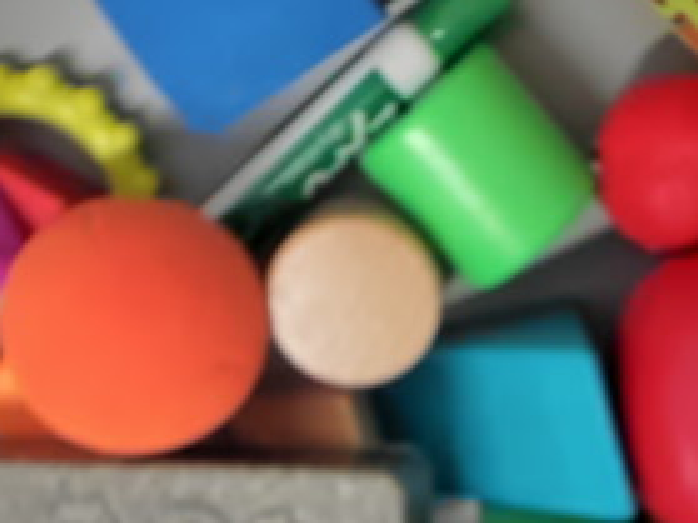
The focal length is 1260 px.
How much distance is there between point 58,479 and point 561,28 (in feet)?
0.55

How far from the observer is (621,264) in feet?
1.11

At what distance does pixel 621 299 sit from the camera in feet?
1.12

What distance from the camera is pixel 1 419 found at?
0.34m

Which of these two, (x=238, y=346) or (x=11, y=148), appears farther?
(x=11, y=148)

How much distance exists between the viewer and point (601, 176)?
0.31 m

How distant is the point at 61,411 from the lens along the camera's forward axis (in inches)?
11.51

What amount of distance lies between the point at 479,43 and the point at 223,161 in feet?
0.24

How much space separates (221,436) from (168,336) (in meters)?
0.06

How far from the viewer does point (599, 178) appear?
31.7 centimetres

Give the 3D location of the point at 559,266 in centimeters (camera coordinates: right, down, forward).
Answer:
(5.7, 0.1, 34.3)

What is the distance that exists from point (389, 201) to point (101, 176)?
0.259ft

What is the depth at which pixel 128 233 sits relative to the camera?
0.947 ft

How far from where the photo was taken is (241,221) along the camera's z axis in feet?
1.09

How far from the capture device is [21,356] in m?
0.29

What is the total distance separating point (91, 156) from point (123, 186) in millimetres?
15

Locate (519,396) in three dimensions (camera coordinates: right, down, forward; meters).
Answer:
(0.042, 0.033, 0.312)

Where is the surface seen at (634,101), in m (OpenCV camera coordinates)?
(0.069, -0.039, 0.305)

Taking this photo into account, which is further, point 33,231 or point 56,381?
point 33,231
